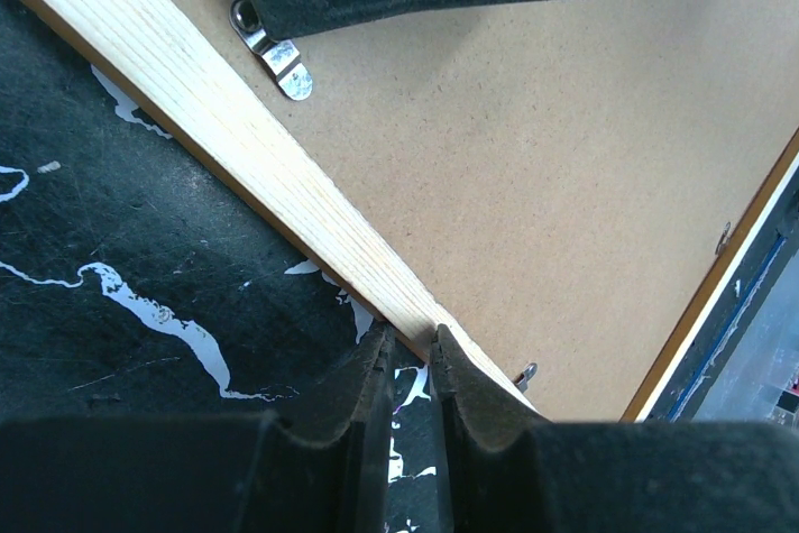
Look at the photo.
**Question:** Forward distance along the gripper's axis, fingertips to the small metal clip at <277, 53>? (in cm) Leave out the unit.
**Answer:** 2.1

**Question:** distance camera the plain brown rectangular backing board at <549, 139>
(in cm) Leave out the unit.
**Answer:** 17.3

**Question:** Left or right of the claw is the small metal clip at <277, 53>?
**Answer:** left

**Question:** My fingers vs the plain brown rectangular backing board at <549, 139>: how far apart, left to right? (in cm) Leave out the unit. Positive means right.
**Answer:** +5.0

